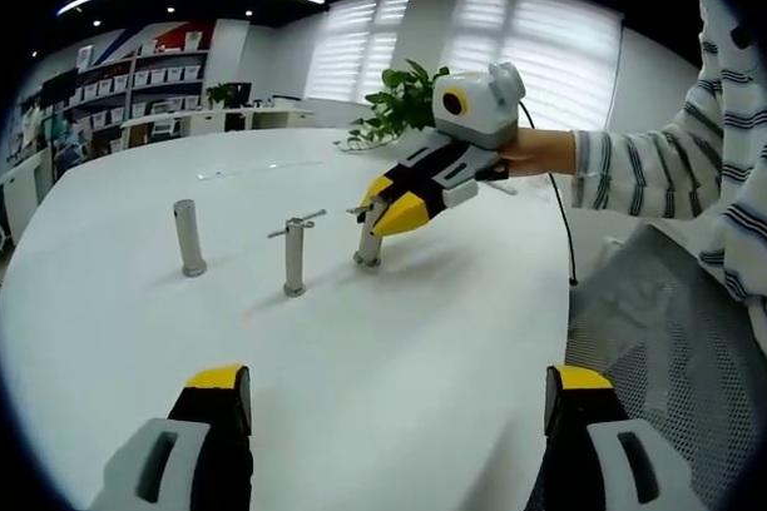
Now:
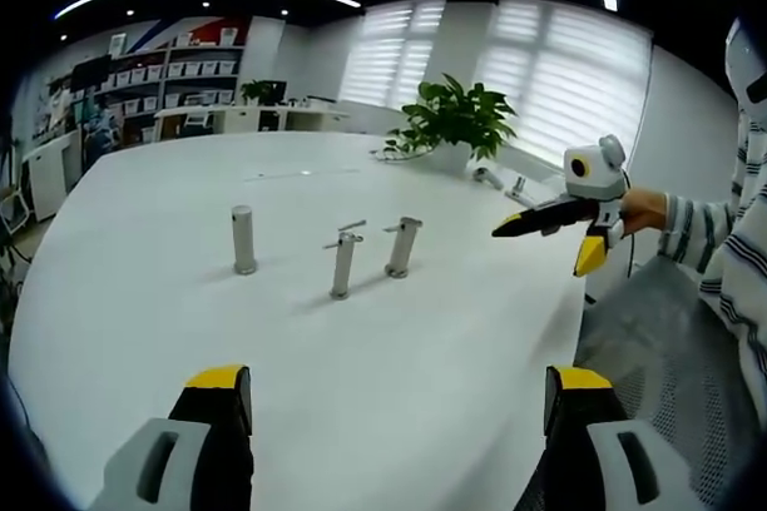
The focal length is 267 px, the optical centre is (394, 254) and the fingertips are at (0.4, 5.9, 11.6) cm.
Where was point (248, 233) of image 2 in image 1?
[193, 230]
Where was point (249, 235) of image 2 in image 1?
[194, 232]
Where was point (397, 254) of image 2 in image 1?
[366, 242]
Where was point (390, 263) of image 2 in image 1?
[359, 252]
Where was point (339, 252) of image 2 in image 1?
[287, 241]
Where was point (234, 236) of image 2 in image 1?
[179, 233]
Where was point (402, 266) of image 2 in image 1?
[373, 254]
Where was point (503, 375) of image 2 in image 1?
[492, 365]
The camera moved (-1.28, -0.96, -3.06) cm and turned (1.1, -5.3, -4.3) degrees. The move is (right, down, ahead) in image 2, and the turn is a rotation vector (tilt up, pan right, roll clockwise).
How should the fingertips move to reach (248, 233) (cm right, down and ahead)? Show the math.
In image 1: (193, 230)
Lens distortion: too large to triangulate
Estimated depth ≈ 22.0 cm
Right of the camera ≈ -13.4 cm
Down from the camera ≈ -2.0 cm
Offset = (right, down, depth) − fingertips = (-13.4, -2.0, 22.0) − (0.4, 5.9, 11.6) = (-13.8, -7.9, 10.4) cm
Would closing now pinch that exact spot? no
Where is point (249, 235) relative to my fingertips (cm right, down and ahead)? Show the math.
In image 1: (194, 232)
Lens distortion: too large to triangulate
Estimated depth ≈ 22.2 cm
Right of the camera ≈ -13.4 cm
Down from the camera ≈ -1.8 cm
Offset = (right, down, depth) − fingertips = (-13.4, -1.8, 22.2) − (0.4, 5.9, 11.6) = (-13.8, -7.7, 10.6) cm
Would closing now pinch that exact spot? no
